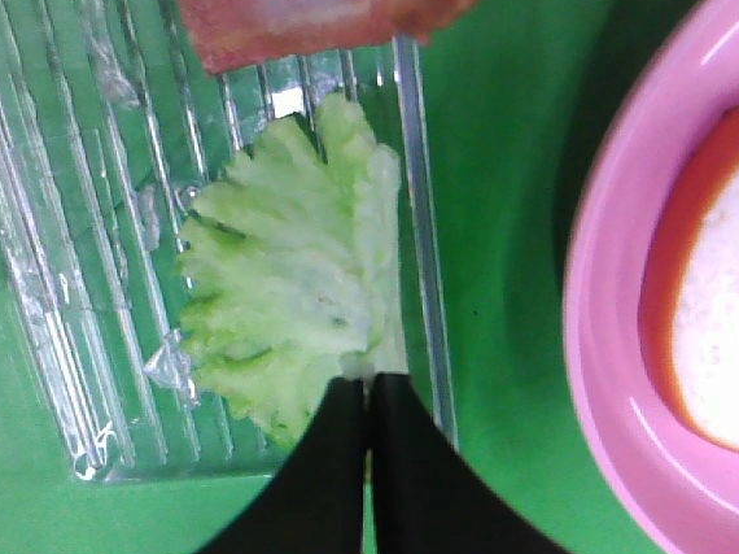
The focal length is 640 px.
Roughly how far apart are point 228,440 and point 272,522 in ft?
0.459

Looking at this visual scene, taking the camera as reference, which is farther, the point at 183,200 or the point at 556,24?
the point at 183,200

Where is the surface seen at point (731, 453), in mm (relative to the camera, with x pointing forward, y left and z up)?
(186, -102, -50)

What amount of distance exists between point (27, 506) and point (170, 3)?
171mm

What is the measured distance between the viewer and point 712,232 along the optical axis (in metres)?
0.154

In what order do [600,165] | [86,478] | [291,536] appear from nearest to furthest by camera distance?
[291,536], [600,165], [86,478]

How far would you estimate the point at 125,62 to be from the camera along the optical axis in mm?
168

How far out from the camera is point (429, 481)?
0.082 meters

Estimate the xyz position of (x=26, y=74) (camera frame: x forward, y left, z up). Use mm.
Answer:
(170, 92, 54)

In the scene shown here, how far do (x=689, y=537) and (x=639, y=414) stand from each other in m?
0.037

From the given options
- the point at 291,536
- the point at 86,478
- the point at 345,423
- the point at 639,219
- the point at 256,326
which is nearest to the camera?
the point at 291,536

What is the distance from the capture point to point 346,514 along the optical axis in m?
0.075

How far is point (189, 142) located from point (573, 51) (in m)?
0.103

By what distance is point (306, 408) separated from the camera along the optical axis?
192 mm

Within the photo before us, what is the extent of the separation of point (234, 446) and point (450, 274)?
0.090 meters

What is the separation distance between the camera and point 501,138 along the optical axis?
0.168 m

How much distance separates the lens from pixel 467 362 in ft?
0.630

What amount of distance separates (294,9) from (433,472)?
0.123 metres

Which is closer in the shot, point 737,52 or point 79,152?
point 737,52

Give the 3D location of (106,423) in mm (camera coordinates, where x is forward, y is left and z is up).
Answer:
(207, 84, -47)

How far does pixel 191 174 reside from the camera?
6.98 inches

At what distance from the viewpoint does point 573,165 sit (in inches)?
6.66

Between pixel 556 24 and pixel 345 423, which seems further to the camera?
pixel 556 24
